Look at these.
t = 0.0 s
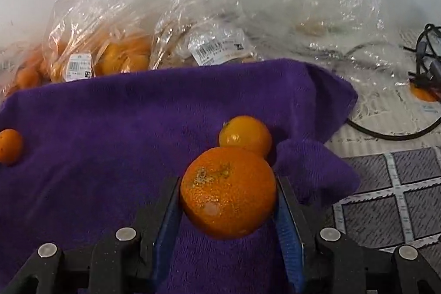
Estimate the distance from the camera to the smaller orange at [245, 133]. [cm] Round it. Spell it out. sixteen centimetres
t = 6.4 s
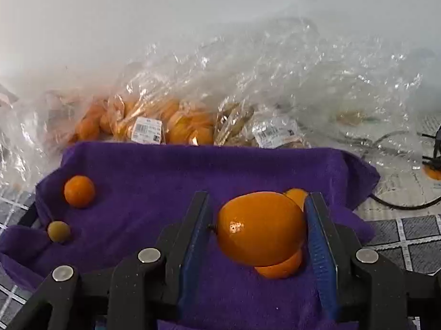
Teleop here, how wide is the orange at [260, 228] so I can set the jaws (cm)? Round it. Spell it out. three centimetres
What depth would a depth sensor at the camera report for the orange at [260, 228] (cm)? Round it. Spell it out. ten centimetres
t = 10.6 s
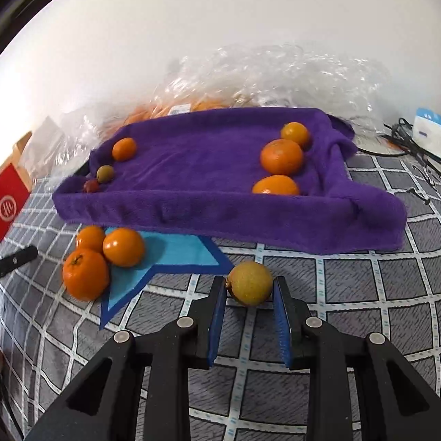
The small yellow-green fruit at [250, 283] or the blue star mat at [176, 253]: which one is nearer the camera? the small yellow-green fruit
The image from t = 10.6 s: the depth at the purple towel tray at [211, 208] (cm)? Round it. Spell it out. fifteen centimetres
